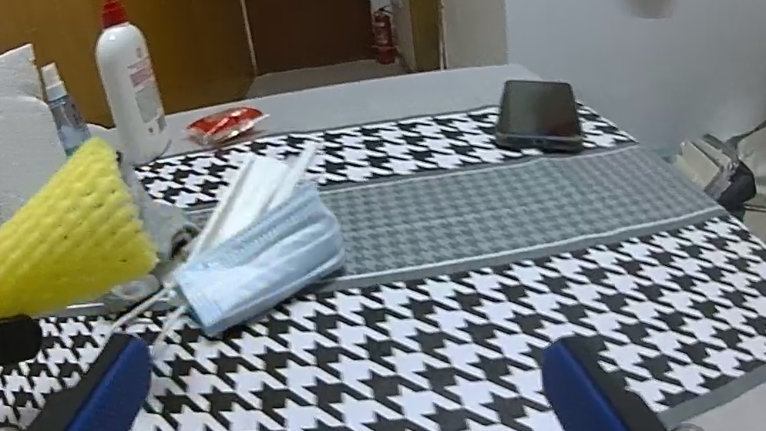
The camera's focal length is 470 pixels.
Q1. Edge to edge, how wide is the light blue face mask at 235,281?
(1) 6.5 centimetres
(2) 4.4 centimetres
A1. 2

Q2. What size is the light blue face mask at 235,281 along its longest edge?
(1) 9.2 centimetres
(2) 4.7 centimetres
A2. 1

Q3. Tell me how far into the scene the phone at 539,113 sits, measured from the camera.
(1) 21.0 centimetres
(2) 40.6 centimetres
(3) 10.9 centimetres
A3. 2

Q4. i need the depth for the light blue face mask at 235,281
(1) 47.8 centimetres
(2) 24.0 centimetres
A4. 2

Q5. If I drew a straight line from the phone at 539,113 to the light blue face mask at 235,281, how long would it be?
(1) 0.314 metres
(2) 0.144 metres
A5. 1

